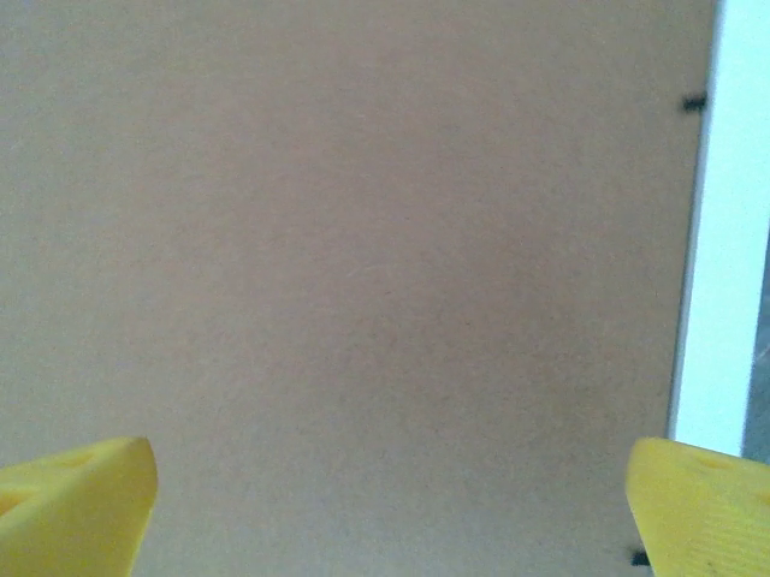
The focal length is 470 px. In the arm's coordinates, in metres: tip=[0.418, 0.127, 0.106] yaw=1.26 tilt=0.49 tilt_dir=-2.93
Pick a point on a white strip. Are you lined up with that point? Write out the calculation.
White strip: at (730, 216)
Going straight down, the gripper lands at: (450, 370)
Error right in the image ≈ 0.092 m
Error up in the image ≈ 0.055 m
Image right, in the arm's axes = (cos(yaw), sin(yaw)) = (cos(1.26), sin(1.26)) = (0.306, 0.952)
Image up, in the arm's axes = (-sin(yaw), cos(yaw)) = (-0.952, 0.306)
Move = error right × image right + error up × image up = 0.092 × (0.306, 0.952) + 0.055 × (-0.952, 0.306) = (-0.024, 0.104) m
Goal = tip + move = (0.418, 0.127) + (-0.024, 0.104) = (0.394, 0.231) m
Length of the move = √((-0.024)² + 0.104²) = 0.107 m
Lined up (within 0.02 m)? 0.107 ≥ 0.02, so no
